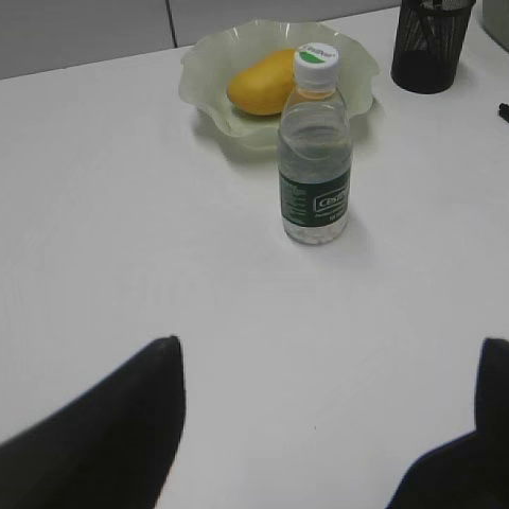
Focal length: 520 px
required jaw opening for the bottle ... 5.3 cm.
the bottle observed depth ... 37.8 cm.
